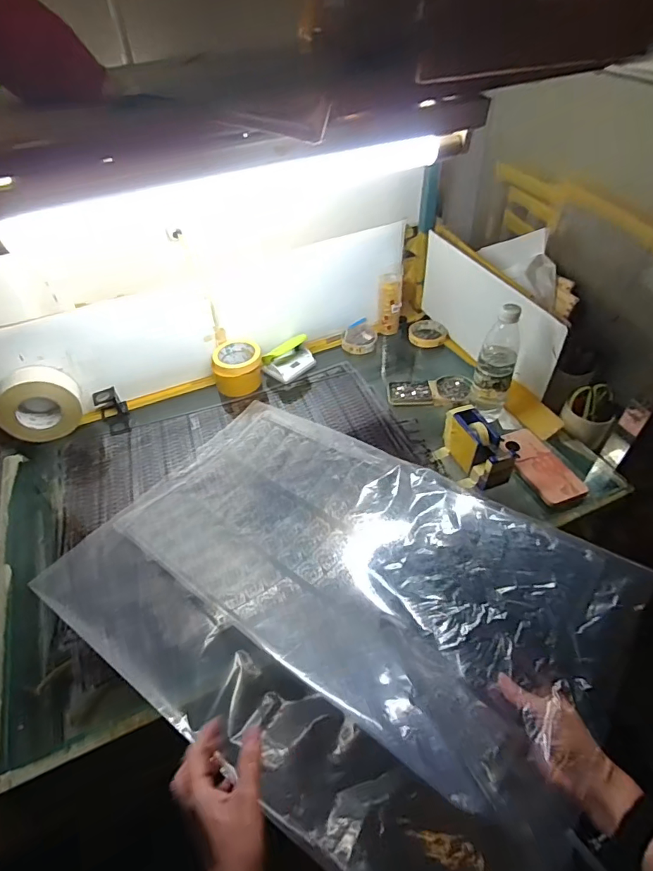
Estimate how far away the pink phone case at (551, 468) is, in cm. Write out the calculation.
Opposite edges: (508, 433), (573, 503)
Real size: about 16.3 cm
Size in the image = sqrt((573 - 508)^2 + (503 - 433)^2) = 96 px
Focal length: about 460 px
Distance from the camera = focal length * real size / size in the image = 460 * 16.3 / 96 = 78.1 cm
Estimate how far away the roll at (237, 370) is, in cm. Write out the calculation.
Opposite edges: (237, 340), (237, 399)
Real size: about 12.6 cm
Size in the image = 399 - 340 = 59 px
Distance from the camera = focal length * real size / size in the image = 460 * 12.6 / 59 = 98.2 cm
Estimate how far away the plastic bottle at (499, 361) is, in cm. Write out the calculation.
Opposite edges: (513, 303), (482, 416)
Real size: about 20.9 cm
Size in the image = sqrt((513 - 482)^2 + (416 - 303)^2) = 117 px
Distance from the camera = focal length * real size / size in the image = 460 * 20.9 / 117 = 82.2 cm
